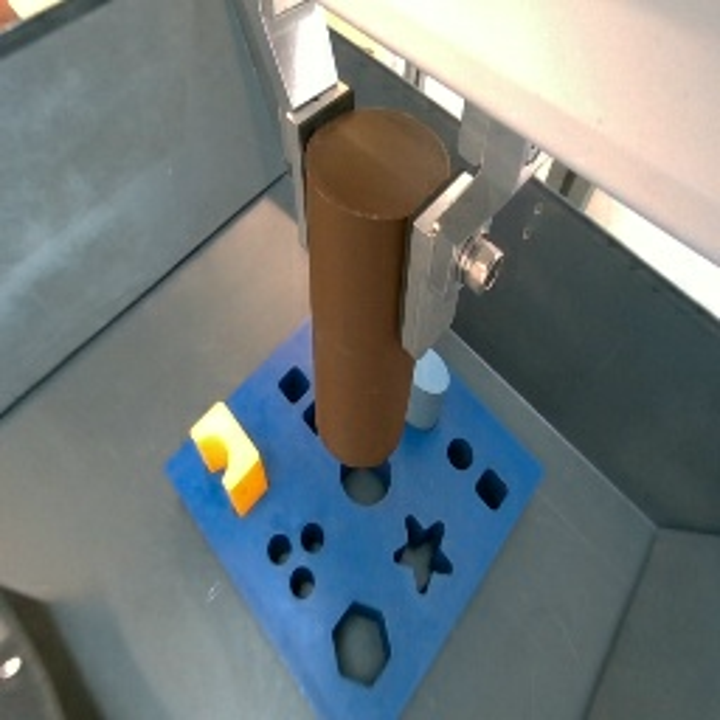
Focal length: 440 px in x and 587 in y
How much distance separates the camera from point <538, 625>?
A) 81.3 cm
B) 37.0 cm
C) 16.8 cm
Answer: B) 37.0 cm
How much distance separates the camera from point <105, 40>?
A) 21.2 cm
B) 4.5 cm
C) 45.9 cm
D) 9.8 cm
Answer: C) 45.9 cm
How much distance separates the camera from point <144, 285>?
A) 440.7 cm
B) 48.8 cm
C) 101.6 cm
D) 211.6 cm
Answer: B) 48.8 cm
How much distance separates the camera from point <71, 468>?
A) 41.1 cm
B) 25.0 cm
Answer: A) 41.1 cm
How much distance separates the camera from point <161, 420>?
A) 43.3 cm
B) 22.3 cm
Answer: A) 43.3 cm
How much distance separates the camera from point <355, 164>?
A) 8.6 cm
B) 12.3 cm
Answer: B) 12.3 cm
